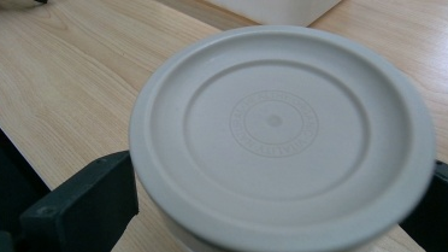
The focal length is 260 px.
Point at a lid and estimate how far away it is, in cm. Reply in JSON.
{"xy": [283, 146], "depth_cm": 7.1}
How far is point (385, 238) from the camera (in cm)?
13.1
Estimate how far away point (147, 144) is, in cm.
6.6
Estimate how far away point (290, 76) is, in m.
0.086
